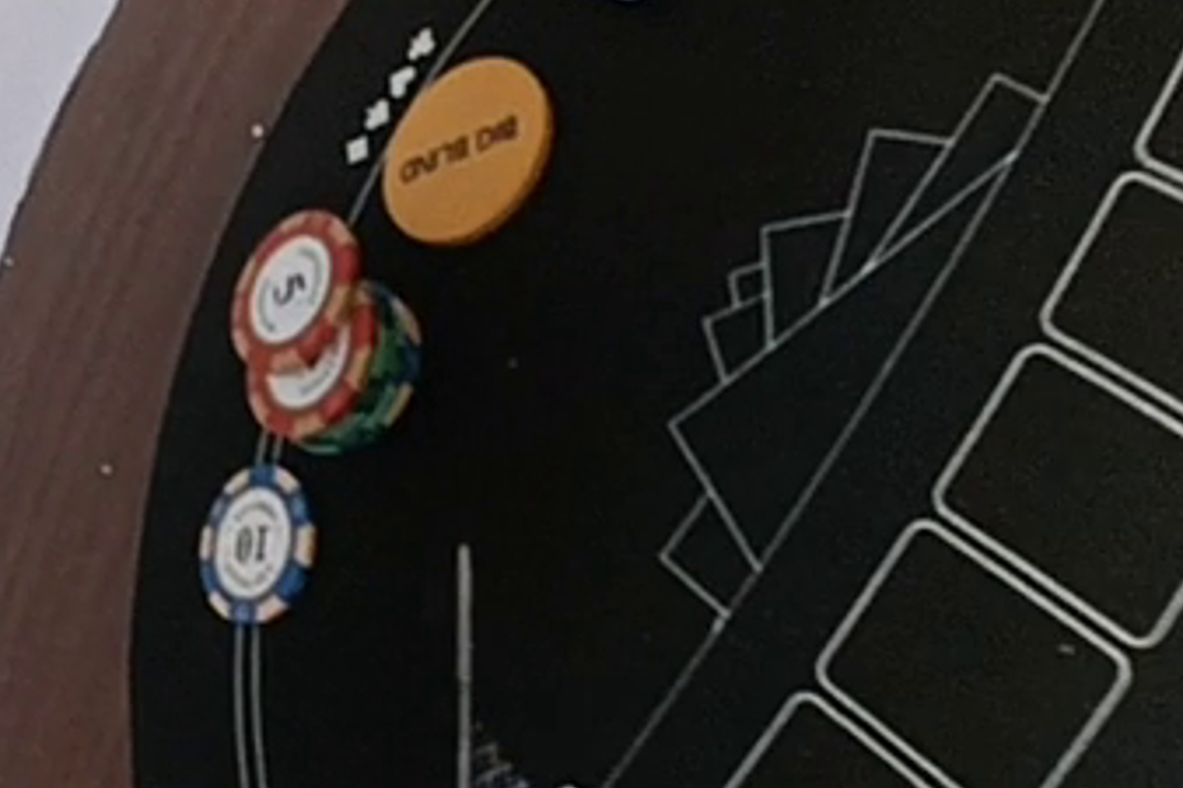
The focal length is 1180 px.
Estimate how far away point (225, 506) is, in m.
0.297
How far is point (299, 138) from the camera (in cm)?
31.8
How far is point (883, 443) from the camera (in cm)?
19.5
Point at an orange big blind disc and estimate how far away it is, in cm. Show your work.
Pixel: (467, 152)
Edge pixels: (396, 225), (539, 81)
Apparent size = √((539 − 396)² + (225 − 81)²) = 203 px
Physical size ≈ 4.9 cm
Distance from the camera = focal length × physical size / apparent size = 1180 × 4.9 / 203 = 28.5 cm
